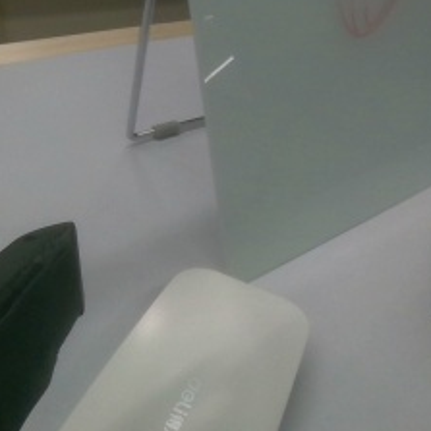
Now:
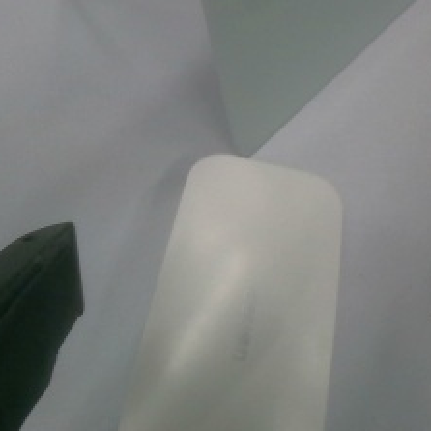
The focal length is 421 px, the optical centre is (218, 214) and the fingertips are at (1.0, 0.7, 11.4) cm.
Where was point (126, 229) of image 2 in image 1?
[108, 322]
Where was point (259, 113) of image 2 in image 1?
[253, 248]
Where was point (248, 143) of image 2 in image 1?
[238, 273]
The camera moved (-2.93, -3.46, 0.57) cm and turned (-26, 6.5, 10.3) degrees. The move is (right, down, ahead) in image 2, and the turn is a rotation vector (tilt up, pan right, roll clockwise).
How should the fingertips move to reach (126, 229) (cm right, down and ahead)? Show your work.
Same point in image 1: (108, 322)
Lens distortion: small
With the camera's turn undone = (108, 322) rotated by (26, -6.5, -10.3) degrees = (62, 152)
Shift in y = 152 - 229 = -77 px
Pixels from centre = 152 - 214 = -62 px
Depth = (focal length × move down - pixels from centre × move ahead) / shift = (421 × (-3.46) - (-62) × 0.57) / (-77) = (-1456.66 - (-35.34)) / (-77) = -1421.32 / (-77) = 18.5 cm
Right of the camera = (x - centre x) × depth / focal length = (126 - 218) × 18.5 / 421 = -4.0 cm
Down from the camera = (y - centre y) × depth / focal length = (229 - 214) × 18.5 / 421 = 0.7 cm
From the fingertips = (right, down, depth) - fingertips = (-4.0, 0.7, 18.5) - (1.0, 0.7, 11.4) = (-5.0, 0.0, 7.1) cm
Would closing now pinch that exact spot? no
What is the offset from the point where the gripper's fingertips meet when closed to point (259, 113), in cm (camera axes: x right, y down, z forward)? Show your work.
Same point in image 1: (253, 248)
Lens distortion: small
With the camera's turn undone = (253, 248) rotated by (26, -6.5, -10.3) degrees = (193, 47)
Shift in x = 193 - 259 = -66 px
Pixels from centre = 193 - 218 = -25 px
Depth = (focal length × move right - pixels from centre × move ahead) / shift = (421 × (-2.93) - (-25) × 0.57) / (-66) = (-1233.53 - (-14.25)) / (-66) = -1219.28 / (-66) = 18.5 cm
Right of the camera = (x - centre x) × depth / focal length = (259 - 218) × 18.5 / 421 = 1.8 cm
Down from the camera = (y - centre y) × depth / focal length = (113 - 214) × 18.5 / 421 = -4.4 cm
From the fingertips = (right, down, depth) - fingertips = (1.8, -4.4, 18.5) - (1.0, 0.7, 11.4) = (0.8, -5.1, 7.1) cm
Would closing now pinch that exact spot? no
